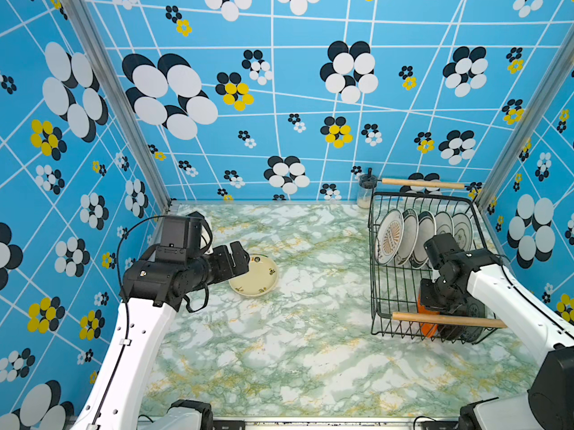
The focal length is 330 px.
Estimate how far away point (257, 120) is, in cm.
101.0
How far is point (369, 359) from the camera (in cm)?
87.2
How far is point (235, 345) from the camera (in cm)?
89.5
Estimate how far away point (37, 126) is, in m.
0.68
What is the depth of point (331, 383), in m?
0.83
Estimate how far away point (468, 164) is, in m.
1.14
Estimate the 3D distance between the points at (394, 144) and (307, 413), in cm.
83.1
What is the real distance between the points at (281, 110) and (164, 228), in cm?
60.6
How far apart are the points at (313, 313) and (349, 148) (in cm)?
54.4
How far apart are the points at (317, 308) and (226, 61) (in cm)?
72.3
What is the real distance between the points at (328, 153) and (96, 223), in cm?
71.6
